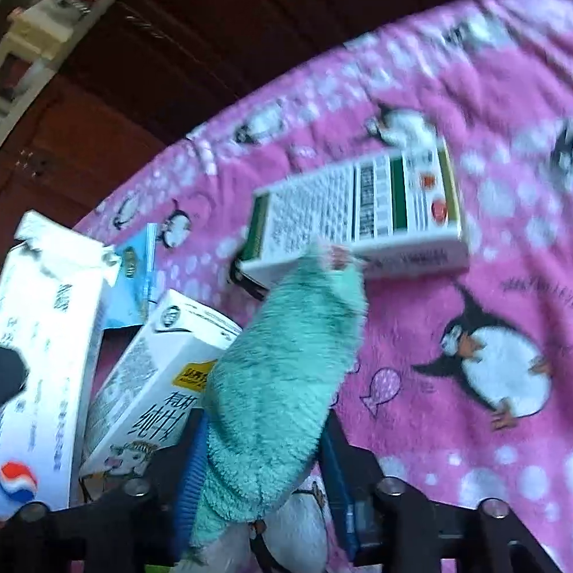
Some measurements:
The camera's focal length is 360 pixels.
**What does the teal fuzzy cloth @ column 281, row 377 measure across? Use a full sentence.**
The true width of the teal fuzzy cloth @ column 281, row 377 is 0.041 m.

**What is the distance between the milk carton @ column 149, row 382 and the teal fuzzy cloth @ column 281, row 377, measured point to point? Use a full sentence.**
The vector from the milk carton @ column 149, row 382 to the teal fuzzy cloth @ column 281, row 377 has a length of 0.077 m.

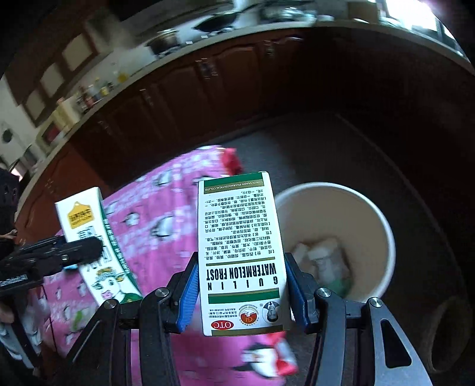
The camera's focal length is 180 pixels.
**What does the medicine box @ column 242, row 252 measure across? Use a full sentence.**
The true width of the medicine box @ column 242, row 252 is 0.050 m.

